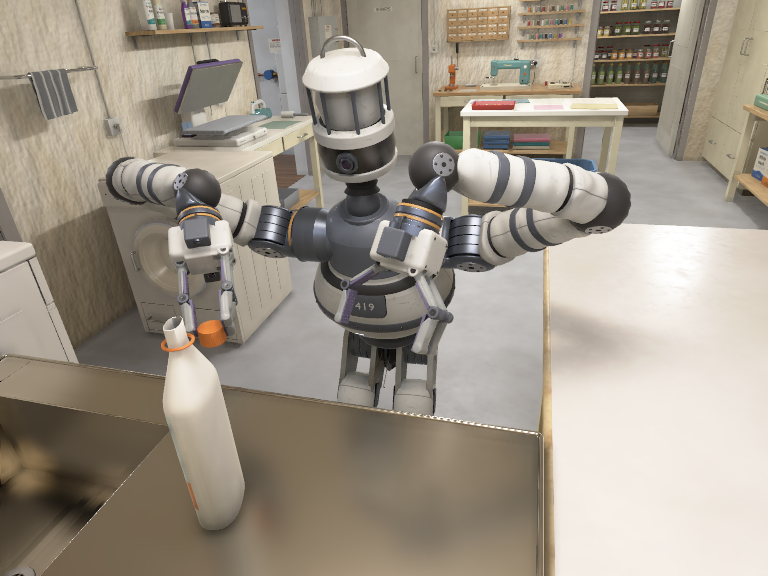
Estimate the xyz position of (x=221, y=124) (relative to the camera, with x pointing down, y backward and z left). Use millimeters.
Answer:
(-1016, -3167, 1010)

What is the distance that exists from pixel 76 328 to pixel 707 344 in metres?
2.792

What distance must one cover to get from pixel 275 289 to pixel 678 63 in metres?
5.107

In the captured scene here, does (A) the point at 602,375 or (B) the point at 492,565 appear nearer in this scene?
(B) the point at 492,565

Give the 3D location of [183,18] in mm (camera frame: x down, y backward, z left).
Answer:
(-1638, -3098, 1219)

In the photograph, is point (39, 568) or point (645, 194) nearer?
point (39, 568)

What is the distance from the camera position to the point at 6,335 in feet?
3.282

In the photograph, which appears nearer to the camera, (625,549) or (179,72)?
(625,549)

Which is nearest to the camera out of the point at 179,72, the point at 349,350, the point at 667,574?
the point at 667,574

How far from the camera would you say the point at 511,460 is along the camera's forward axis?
689mm

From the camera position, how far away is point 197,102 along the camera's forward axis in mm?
3102

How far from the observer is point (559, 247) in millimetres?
1342

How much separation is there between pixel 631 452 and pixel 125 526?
67.1 cm

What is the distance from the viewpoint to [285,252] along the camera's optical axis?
3.566ft

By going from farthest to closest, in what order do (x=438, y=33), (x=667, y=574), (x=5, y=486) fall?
(x=438, y=33)
(x=5, y=486)
(x=667, y=574)

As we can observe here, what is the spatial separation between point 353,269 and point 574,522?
61.5 centimetres

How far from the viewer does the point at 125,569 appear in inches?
22.67

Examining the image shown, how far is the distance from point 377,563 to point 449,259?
0.573m

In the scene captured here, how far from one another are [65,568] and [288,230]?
672 mm

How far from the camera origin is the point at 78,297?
2.652 m

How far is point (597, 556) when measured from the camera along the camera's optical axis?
1.895ft

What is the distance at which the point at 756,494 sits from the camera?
64.0cm

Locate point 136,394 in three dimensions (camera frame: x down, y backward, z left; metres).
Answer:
(0.179, -0.856, 0.416)
